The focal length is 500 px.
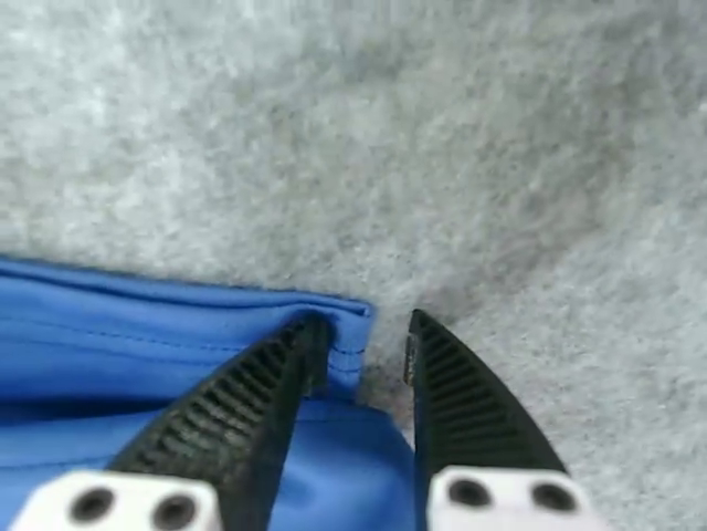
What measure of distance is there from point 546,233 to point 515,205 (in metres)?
0.012

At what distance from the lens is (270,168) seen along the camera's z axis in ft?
0.356

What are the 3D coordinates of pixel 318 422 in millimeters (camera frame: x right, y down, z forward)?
(-8, 45, 141)

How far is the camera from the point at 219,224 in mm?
115

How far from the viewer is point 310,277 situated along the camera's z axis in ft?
0.408

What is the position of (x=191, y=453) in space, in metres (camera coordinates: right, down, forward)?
(-0.026, 0.033, 0.086)

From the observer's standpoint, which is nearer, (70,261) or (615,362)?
(70,261)

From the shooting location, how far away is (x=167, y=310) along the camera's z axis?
12.2cm

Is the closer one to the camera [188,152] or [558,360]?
[188,152]

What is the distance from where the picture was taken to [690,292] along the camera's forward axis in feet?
0.437

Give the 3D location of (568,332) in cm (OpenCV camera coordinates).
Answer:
(6.1, 1.9, 13.8)

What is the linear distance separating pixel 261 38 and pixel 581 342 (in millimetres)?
114

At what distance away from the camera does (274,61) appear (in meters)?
0.097

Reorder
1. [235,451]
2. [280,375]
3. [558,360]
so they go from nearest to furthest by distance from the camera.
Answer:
[235,451], [280,375], [558,360]

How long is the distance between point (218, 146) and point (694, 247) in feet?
0.384

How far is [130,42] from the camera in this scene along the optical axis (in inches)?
3.69

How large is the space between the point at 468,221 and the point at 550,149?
23mm

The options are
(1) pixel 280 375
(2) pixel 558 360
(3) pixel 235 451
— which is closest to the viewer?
(3) pixel 235 451

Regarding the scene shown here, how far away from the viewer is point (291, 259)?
0.398 ft

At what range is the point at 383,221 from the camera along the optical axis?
117 millimetres

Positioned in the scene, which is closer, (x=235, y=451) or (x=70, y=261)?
(x=235, y=451)

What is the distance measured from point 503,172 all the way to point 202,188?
0.067m

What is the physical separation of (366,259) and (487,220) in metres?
0.030
